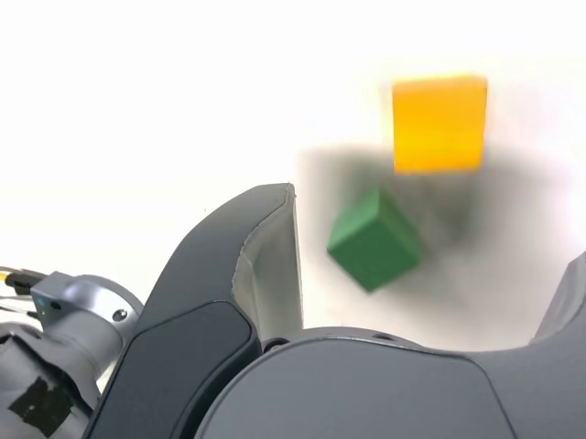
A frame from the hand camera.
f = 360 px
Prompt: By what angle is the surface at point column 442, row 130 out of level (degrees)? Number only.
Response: 1

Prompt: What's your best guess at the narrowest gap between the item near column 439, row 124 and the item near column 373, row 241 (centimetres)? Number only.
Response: 2.6

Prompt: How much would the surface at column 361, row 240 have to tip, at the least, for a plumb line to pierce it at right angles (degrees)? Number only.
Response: 1

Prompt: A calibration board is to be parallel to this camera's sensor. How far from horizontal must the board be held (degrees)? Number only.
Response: 32

